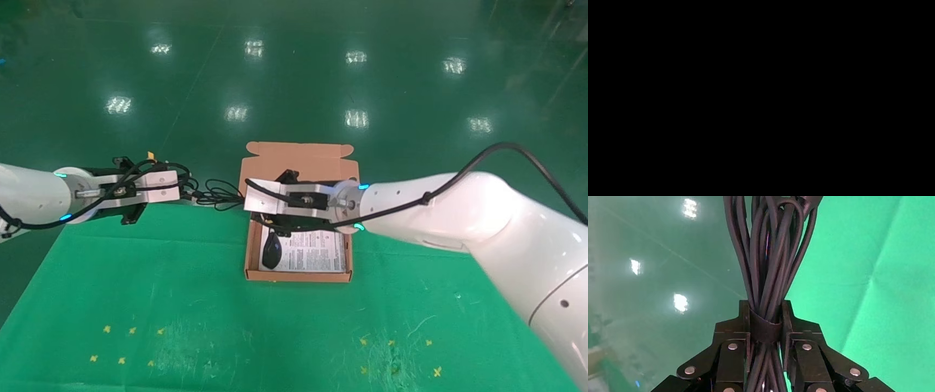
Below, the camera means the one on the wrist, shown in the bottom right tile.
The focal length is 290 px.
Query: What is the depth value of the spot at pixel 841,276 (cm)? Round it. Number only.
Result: 31
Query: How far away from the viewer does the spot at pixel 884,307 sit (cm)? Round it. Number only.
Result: 29
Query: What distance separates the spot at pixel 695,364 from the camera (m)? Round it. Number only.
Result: 0.11
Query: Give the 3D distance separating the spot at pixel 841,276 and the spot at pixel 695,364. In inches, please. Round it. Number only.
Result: 9
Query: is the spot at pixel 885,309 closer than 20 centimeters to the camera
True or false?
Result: False.
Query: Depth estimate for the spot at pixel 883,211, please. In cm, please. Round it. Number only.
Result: 27
